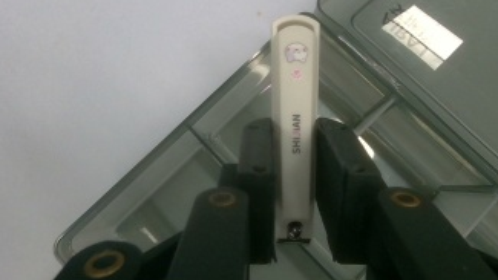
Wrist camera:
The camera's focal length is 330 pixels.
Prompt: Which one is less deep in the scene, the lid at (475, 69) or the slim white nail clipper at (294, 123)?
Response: The slim white nail clipper.

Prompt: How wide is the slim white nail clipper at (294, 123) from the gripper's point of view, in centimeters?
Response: 1.1 cm.

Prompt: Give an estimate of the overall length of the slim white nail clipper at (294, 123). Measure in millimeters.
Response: 62 mm.

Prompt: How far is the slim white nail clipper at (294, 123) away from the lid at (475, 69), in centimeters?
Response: 12.8 cm.

